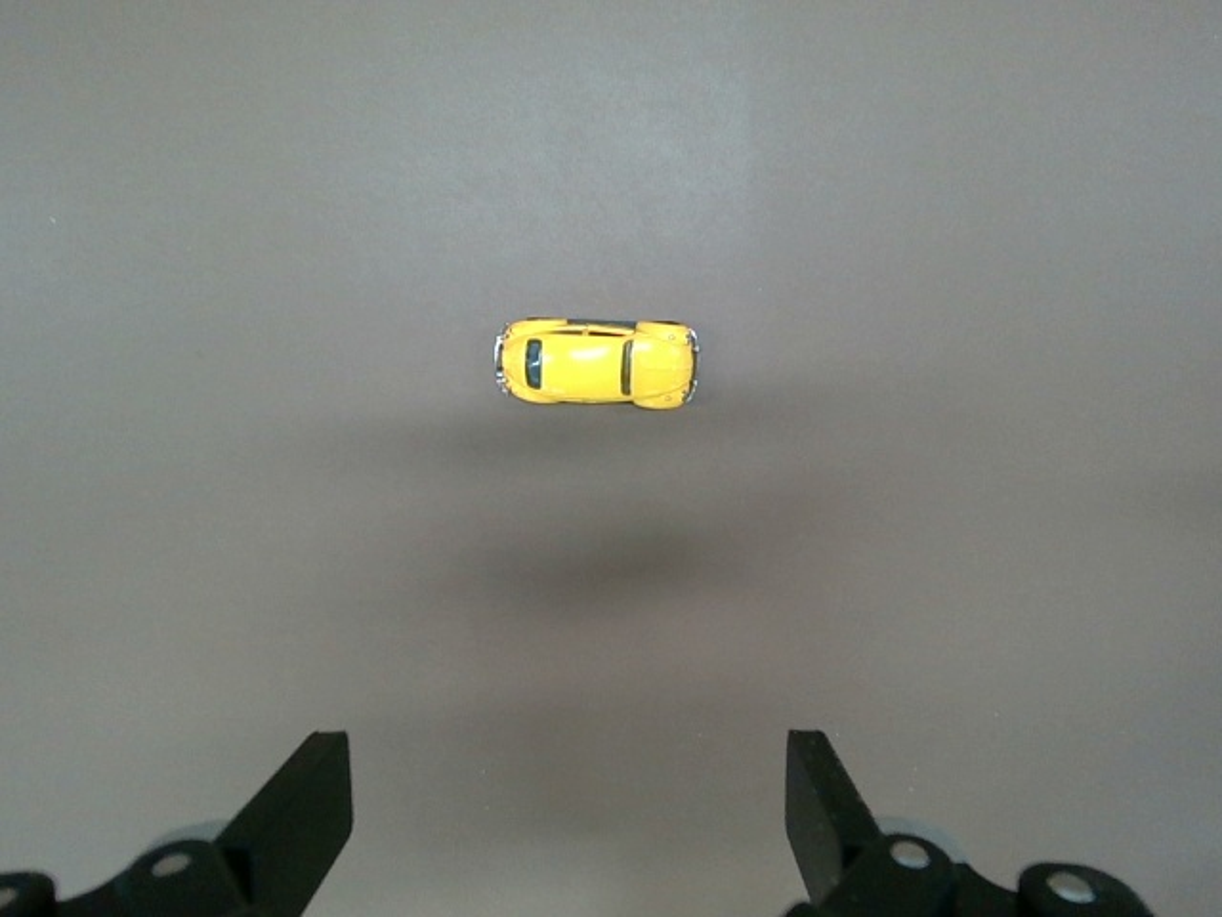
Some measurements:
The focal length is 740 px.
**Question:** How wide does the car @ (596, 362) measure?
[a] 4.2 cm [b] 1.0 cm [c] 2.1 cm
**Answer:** [a]

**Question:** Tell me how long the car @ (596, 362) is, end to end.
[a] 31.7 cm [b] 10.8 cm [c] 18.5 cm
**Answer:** [b]

